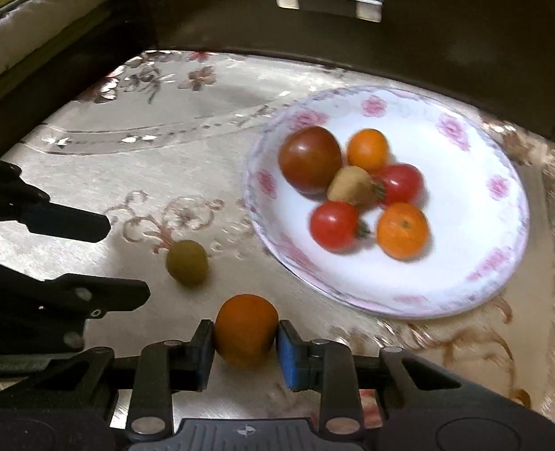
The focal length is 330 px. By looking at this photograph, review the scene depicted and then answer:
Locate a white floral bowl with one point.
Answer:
[488, 273]

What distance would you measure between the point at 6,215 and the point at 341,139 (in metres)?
0.22

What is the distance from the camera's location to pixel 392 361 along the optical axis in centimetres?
8.0

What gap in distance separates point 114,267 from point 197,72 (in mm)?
225

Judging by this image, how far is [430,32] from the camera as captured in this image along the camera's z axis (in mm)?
220

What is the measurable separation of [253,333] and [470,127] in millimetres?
208

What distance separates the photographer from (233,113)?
278mm

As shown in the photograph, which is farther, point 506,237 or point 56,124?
point 56,124

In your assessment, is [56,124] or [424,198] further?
[56,124]

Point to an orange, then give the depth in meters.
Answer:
(245, 329), 0.121 meters

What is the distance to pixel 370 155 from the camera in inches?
7.87

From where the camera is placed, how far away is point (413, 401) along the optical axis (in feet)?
0.20

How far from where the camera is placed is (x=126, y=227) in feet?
0.71

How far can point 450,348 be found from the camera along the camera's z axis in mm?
155

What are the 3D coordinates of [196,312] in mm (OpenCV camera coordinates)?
(-46, 49, 180)

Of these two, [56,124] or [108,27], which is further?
[108,27]

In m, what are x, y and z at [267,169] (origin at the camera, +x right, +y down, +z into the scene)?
(-0.006, -0.035, 0.206)

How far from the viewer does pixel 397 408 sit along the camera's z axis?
0.211 feet

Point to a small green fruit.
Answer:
(187, 262)

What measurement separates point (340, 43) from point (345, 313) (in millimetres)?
235
